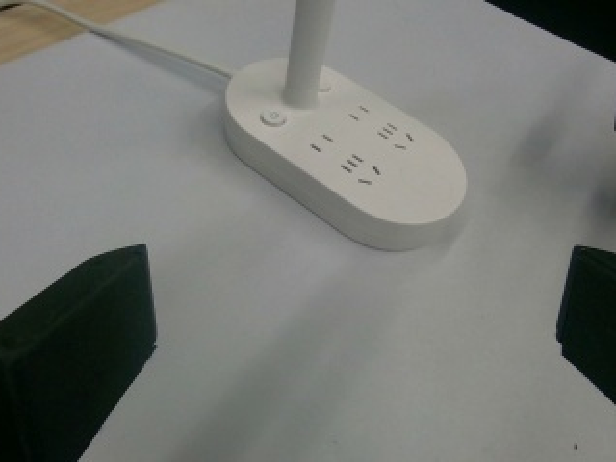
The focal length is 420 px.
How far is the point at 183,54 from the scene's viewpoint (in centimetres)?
32.3

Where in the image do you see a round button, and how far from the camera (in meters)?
(272,116), 0.274 meters

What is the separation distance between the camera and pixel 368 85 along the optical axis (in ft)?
1.18

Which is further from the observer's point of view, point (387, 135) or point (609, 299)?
point (387, 135)

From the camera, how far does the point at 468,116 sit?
0.36 m

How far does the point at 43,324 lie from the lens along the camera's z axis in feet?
0.20

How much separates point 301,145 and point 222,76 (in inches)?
4.09

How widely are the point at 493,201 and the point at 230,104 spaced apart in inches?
7.91

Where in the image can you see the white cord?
[93, 25]

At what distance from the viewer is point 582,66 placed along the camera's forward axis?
1.435ft

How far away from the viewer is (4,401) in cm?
5.4

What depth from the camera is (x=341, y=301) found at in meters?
0.24

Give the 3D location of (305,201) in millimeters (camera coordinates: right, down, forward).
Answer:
(-2, -19, 270)

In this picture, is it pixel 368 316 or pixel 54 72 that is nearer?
pixel 368 316

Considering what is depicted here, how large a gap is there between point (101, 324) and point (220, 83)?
296 millimetres

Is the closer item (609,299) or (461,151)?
(609,299)

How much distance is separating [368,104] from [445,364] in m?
0.18

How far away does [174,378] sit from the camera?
0.21 meters

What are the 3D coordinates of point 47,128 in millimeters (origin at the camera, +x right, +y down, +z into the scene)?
(-175, -69, 282)
